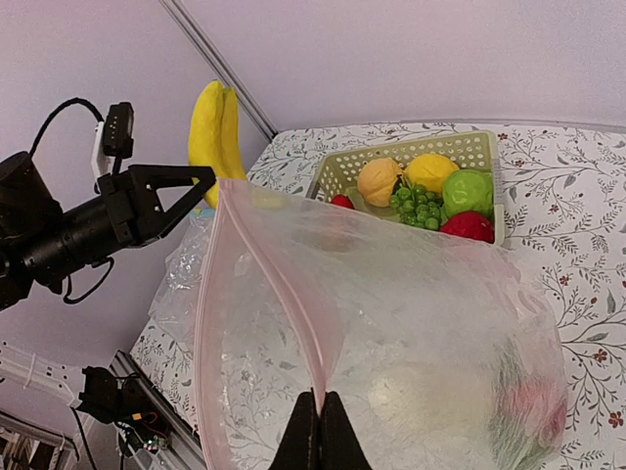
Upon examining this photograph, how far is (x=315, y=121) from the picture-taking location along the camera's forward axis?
2.730 feet

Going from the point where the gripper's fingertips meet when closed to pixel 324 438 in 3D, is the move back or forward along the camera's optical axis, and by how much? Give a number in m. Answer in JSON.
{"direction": "back", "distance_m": 0.024}

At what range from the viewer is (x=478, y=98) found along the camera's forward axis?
539 millimetres

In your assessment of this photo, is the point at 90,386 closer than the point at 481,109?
Yes

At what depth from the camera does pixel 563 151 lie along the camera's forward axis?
42.6cm

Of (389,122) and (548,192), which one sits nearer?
(548,192)

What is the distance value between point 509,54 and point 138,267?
886mm

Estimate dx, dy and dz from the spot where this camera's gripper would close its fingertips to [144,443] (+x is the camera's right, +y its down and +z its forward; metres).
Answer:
(-0.314, 0.331, 0.379)

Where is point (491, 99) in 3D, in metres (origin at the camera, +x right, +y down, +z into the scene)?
(0.328, -0.249, 0.526)

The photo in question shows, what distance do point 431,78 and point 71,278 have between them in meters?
0.853

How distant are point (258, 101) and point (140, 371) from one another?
0.746 meters

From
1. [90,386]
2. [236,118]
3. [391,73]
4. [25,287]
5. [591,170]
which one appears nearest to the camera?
[25,287]

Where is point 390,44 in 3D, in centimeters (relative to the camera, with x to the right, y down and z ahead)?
(14.1, -35.1, 54.2)

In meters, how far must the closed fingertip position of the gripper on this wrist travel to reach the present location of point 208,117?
0.299

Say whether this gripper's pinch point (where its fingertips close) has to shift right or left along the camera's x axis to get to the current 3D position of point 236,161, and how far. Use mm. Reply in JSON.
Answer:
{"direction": "left", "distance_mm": 84}

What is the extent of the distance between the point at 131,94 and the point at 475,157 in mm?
719

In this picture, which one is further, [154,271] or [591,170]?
[154,271]

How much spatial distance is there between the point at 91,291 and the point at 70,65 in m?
0.500

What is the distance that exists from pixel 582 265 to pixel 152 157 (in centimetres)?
84.5

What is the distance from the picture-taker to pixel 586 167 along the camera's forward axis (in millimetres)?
388

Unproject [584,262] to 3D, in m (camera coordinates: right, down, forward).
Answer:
(0.341, 0.037, 0.325)

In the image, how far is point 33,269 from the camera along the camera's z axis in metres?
0.231

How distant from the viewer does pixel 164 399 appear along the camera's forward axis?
533 mm

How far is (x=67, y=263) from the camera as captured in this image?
248mm

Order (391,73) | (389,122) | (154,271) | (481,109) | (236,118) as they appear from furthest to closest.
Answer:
(154,271) → (389,122) → (391,73) → (481,109) → (236,118)

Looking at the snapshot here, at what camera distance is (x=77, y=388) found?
406 millimetres

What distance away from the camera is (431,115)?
24.96 inches
